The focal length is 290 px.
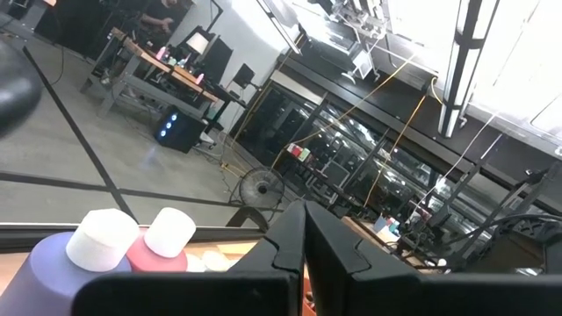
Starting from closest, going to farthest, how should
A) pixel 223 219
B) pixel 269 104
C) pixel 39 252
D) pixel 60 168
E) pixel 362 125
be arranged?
pixel 39 252 < pixel 60 168 < pixel 223 219 < pixel 362 125 < pixel 269 104

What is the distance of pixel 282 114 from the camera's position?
4891 millimetres

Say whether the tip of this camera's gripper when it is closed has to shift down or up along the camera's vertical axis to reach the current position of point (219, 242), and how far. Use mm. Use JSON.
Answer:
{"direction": "down", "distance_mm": 139}

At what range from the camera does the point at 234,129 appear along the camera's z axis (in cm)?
514.3

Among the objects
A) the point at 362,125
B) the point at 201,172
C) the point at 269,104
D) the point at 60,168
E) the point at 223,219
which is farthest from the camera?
the point at 269,104

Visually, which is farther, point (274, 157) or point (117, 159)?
point (274, 157)

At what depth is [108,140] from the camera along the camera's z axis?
8.474 ft

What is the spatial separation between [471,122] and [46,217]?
4526 mm

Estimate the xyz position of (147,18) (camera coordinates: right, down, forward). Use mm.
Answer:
(-1622, -1696, 3369)

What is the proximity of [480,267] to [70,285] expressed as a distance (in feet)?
2.098

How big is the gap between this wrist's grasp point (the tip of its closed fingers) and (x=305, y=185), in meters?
4.343

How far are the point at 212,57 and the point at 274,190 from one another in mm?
1844

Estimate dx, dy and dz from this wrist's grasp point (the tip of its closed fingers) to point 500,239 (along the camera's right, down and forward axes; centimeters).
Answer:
(37.6, 12.0, 39.0)

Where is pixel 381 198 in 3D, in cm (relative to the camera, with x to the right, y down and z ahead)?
(138.7, 53.6, 399.5)

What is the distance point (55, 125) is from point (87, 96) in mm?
1061

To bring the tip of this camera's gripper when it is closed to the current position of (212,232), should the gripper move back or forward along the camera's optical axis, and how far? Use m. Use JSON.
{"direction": "forward", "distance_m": 0.443}

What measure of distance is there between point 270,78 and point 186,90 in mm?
1913

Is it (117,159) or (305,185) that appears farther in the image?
(305,185)

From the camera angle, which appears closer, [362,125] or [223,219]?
[223,219]

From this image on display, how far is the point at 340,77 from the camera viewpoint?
15.153 ft

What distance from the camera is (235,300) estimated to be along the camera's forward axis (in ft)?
0.115

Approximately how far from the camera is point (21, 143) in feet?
5.838

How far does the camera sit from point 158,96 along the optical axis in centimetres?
320.8

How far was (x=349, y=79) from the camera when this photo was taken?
456.4cm

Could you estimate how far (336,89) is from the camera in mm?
4621

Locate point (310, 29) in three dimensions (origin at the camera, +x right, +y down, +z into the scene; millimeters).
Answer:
(407, -1942, 4191)

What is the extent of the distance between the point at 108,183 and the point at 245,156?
9.628 ft
